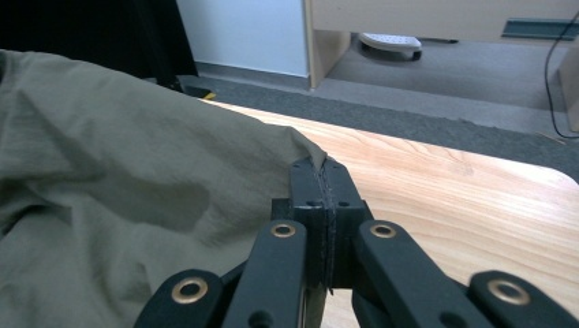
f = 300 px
- viewer distance to the surface at (373, 196): 0.3 m
- nearer to lens (the surface at (504, 92) / the surface at (335, 185)): The surface at (335, 185)
- more distant: the surface at (505, 26) or the surface at (204, 74): The surface at (204, 74)
